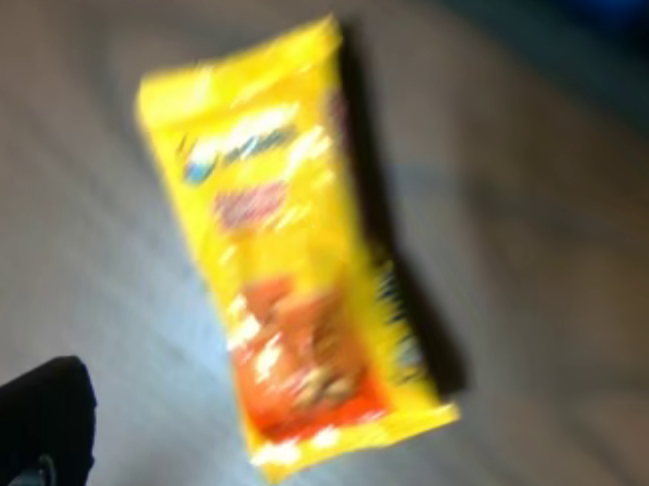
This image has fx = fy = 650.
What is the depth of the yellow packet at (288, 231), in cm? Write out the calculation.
Real span ≈ 12.2 cm
Edge pixels: (233, 57), (358, 449)
Apparent span = √((358 - 233)² + (449 - 57)²) = 411 px
Distance from the camera = focal length × real span / apparent span = 650 × 12.2 / 411 = 19.3 cm
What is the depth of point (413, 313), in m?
0.203
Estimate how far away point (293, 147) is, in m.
0.186
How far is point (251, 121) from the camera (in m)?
0.189
